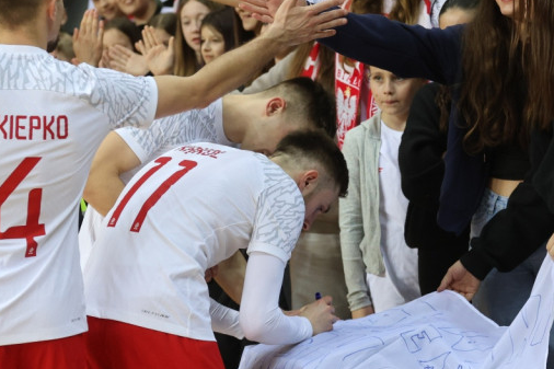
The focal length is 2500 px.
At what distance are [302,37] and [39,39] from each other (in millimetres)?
817

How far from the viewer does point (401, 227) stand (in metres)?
8.41

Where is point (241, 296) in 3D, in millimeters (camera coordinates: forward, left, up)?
(6713, 95, -299)

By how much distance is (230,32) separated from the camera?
33.2 feet

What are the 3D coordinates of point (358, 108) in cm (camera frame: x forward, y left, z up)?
(941, -31, 28)

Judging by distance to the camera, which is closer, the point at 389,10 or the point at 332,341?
the point at 332,341

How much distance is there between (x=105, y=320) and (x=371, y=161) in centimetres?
259

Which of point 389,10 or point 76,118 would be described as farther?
point 389,10

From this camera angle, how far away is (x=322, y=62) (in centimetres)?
980

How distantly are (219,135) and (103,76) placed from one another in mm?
1594

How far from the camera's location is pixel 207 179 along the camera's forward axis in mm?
6230

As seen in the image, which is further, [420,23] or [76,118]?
[420,23]

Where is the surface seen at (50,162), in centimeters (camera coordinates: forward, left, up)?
(598, 54, 5)

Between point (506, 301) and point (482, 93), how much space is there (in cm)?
60

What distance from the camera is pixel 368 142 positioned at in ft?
28.5

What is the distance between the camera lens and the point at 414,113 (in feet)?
24.7

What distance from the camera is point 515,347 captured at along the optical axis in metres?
6.21

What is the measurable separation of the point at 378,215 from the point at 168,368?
2611 millimetres

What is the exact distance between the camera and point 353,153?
8755 mm

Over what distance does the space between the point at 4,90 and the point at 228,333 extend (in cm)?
124

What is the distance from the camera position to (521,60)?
6865 mm
